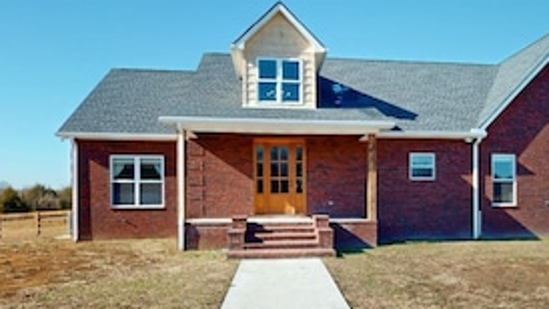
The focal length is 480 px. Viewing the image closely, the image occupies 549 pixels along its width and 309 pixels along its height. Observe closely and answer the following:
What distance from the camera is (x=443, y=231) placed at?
15.4 meters

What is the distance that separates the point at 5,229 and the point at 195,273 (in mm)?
14666

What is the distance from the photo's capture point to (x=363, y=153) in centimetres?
1569

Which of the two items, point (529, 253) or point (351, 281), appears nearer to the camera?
point (351, 281)

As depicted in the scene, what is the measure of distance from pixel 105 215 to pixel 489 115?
13073 mm

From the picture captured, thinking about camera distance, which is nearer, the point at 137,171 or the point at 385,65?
the point at 137,171

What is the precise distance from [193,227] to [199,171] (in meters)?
2.46

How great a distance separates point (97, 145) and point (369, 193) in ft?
28.8

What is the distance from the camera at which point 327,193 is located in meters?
15.5

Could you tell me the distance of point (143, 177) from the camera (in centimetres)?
1650

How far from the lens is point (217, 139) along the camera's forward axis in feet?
51.9

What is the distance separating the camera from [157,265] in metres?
11.1

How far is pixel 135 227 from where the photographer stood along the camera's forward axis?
1629 cm

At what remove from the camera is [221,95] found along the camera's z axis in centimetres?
1729

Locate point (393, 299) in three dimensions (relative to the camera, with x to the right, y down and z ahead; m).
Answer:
(1.92, 2.32, 7.26)

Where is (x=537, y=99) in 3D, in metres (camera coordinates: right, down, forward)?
(9.24, -1.91, 15.90)

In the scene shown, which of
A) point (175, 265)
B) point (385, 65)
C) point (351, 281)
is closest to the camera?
point (351, 281)

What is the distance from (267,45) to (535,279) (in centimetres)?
1076

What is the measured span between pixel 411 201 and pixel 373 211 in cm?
240

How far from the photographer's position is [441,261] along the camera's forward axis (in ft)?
35.5

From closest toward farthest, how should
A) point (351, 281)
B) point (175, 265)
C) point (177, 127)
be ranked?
point (351, 281) → point (175, 265) → point (177, 127)

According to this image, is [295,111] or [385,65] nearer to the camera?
[295,111]

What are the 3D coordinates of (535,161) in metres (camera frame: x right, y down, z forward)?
(9.16, 0.25, 15.70)
